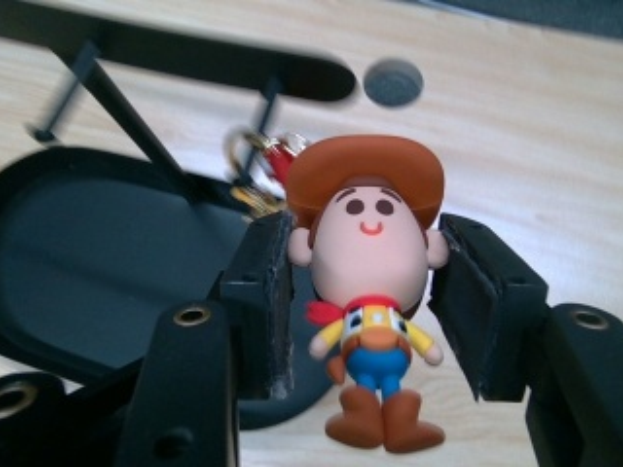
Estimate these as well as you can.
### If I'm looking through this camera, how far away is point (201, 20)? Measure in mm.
Its depth is about 384 mm.

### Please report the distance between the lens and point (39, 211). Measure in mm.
Close to 338 mm.

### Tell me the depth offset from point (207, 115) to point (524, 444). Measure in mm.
That's about -95 mm.

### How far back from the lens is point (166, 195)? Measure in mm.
Looks like 332 mm.

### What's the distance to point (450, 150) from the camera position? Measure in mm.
Point (450, 150) sits about 326 mm away.

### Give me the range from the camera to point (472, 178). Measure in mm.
318 mm, roughly.

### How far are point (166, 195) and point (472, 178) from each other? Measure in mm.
About 235 mm, straight-line.

